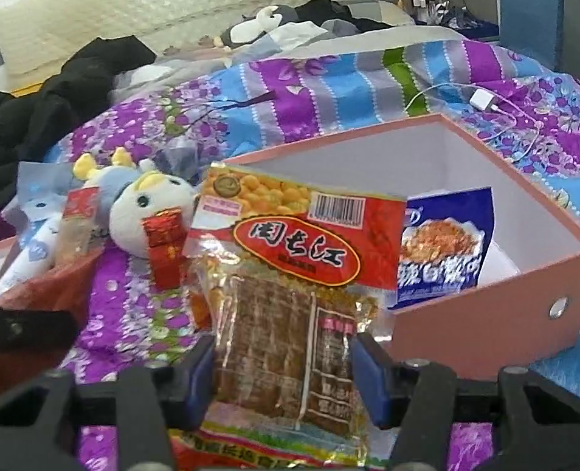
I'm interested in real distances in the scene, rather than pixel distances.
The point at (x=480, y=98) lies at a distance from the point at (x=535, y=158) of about 26 centimetres.
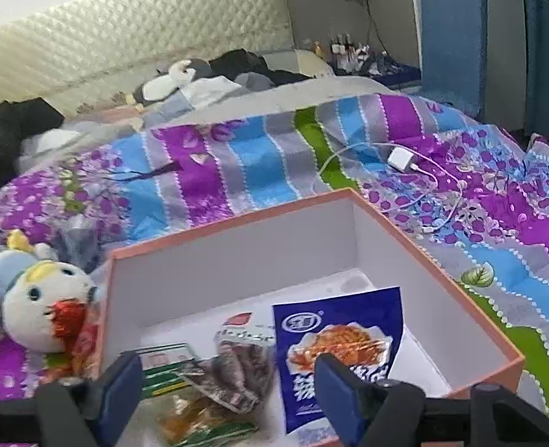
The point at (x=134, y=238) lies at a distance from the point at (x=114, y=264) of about 27 centimetres.
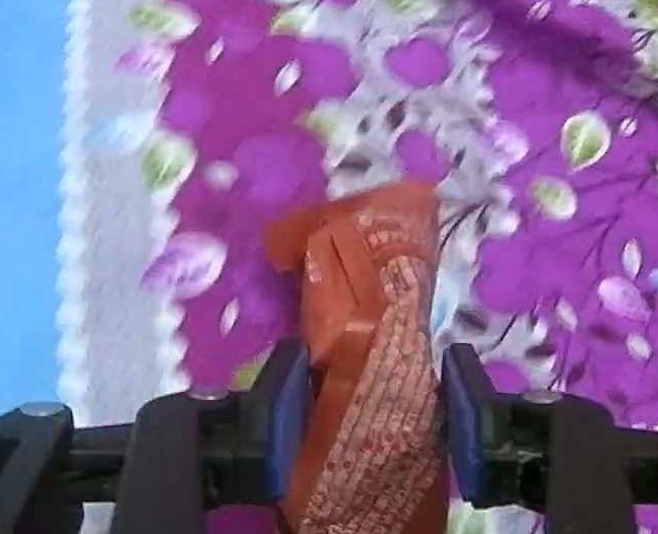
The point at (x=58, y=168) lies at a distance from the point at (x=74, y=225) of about 2 centimetres.
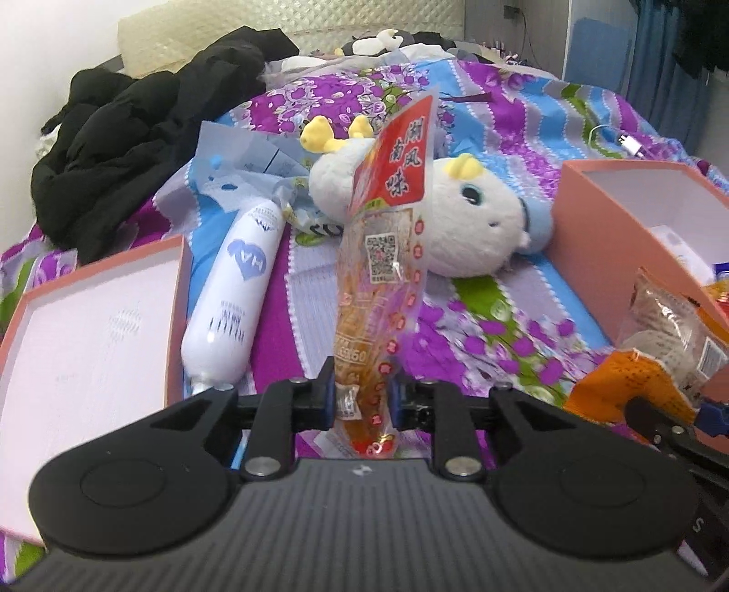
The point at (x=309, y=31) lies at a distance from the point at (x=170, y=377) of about 175 centimetres.
